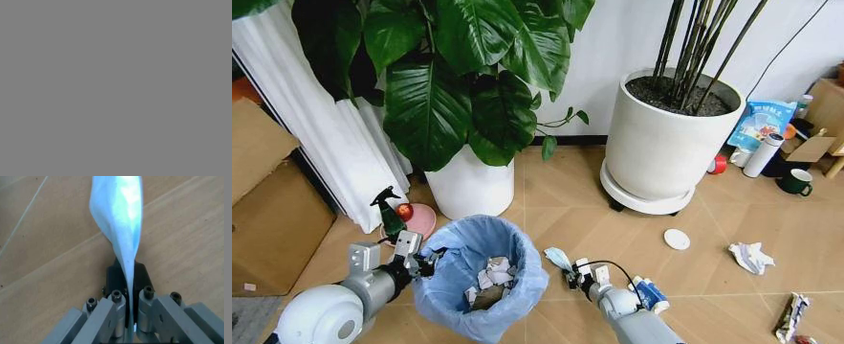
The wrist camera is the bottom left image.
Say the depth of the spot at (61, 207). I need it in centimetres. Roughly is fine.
It's about 18 cm away.
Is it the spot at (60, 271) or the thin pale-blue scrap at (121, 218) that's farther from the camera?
The spot at (60, 271), it's more distant.
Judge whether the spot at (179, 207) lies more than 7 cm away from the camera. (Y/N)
Y
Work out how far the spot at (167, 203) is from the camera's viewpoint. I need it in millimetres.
Looks like 159 mm.
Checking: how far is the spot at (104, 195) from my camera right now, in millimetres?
I'd estimate 132 mm.
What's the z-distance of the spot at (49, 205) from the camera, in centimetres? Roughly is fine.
18 cm from the camera.
